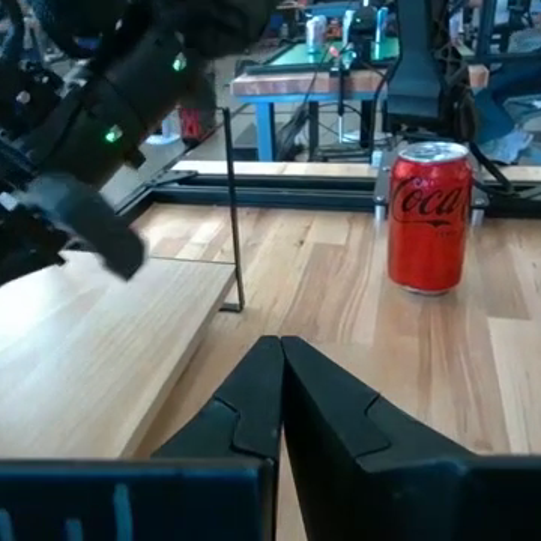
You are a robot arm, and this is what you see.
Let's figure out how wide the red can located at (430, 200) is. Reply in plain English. 6.2 cm
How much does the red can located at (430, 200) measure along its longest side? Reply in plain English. around 12.8 cm
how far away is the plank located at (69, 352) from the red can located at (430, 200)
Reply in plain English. My estimate is 29.7 cm.
